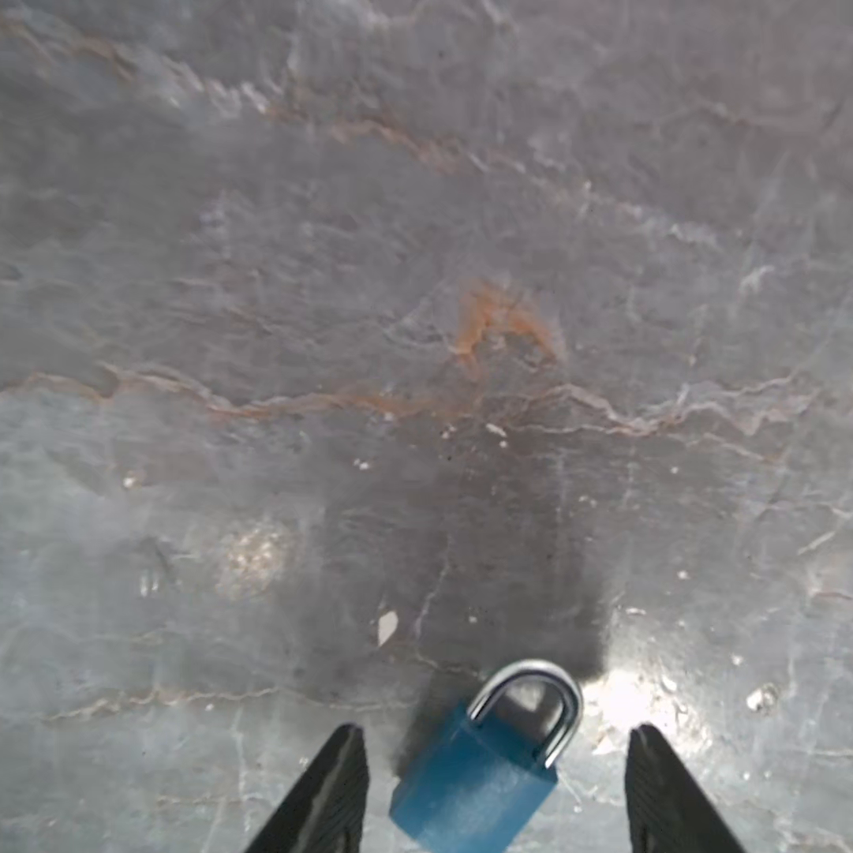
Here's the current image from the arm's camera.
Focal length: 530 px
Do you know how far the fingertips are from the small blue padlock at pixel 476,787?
13 mm
